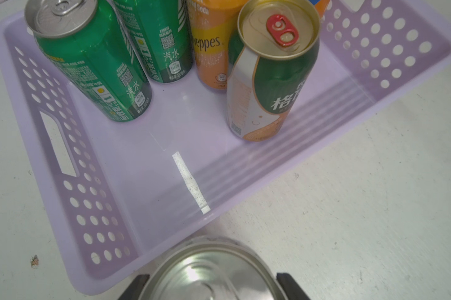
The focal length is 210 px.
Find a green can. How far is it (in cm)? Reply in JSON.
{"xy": [71, 17], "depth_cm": 15.3}
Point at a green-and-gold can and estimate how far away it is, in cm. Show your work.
Position in the image: (275, 40)
Edge pixels: (228, 51), (305, 79)
Span in pixels = √((305 - 228)² + (79 - 51)²) = 82 px
Real span ≈ 5.9 cm
Distance = focal length × real span / span in pixels = 210 × 5.9 / 82 = 15.1 cm
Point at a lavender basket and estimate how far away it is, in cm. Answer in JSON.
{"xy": [139, 181], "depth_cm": 23.7}
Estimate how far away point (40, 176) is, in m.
0.16
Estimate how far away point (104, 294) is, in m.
0.21
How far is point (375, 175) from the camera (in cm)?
22.3
